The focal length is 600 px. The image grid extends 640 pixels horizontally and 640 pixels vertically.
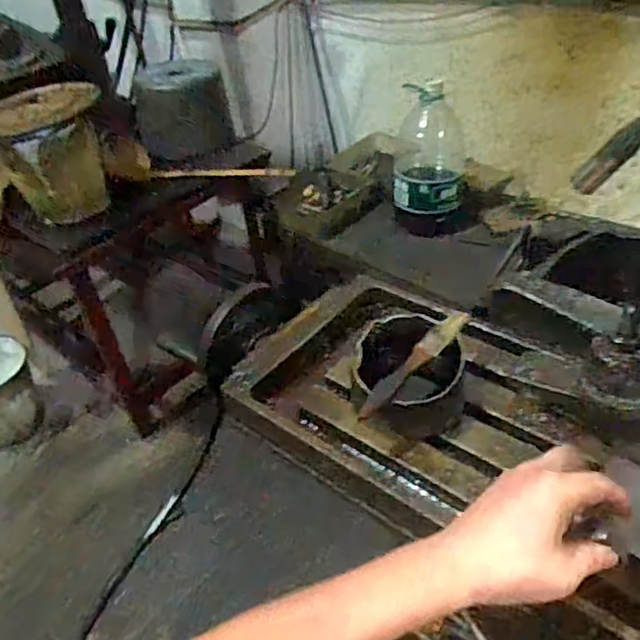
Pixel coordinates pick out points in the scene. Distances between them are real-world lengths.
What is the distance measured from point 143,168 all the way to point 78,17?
469mm

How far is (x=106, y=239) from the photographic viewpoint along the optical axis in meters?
1.484

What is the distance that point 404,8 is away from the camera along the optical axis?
1.930 metres

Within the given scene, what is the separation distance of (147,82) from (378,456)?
1.258 m

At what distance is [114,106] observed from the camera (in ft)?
4.714

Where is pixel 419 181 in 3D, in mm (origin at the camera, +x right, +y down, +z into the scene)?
(250, -348, 1512)

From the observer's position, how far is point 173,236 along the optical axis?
1.709 meters

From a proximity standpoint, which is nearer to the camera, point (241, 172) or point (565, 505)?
point (565, 505)

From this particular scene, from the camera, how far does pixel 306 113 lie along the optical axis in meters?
2.155

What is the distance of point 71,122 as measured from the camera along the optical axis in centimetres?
132.4

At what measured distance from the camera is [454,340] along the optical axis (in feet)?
1.815

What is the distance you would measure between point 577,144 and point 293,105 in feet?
3.294

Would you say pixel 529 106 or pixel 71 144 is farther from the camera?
pixel 529 106

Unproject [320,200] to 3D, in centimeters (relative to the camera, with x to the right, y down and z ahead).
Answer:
(0.1, -33.5, 169.1)

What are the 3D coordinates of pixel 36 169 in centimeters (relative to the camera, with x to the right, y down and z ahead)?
(-59.2, -31.5, 125.9)

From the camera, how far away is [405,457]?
53.2 centimetres

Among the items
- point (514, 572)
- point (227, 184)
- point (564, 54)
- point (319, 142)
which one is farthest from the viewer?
point (319, 142)

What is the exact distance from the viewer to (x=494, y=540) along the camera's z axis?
0.349 m

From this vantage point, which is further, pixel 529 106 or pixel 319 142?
pixel 319 142

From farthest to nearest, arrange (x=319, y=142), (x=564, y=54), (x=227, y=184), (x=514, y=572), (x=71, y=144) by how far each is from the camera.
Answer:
(x=319, y=142) > (x=227, y=184) > (x=564, y=54) > (x=71, y=144) > (x=514, y=572)

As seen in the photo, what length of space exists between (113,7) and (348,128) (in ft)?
2.799

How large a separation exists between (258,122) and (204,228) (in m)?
0.562

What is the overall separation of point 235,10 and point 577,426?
72.38 inches
